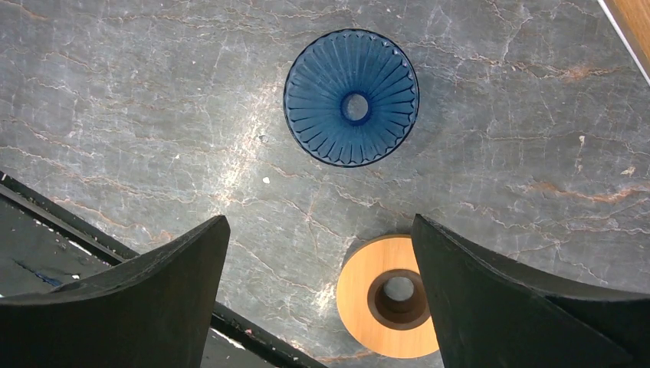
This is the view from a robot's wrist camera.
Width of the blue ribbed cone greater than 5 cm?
Yes.
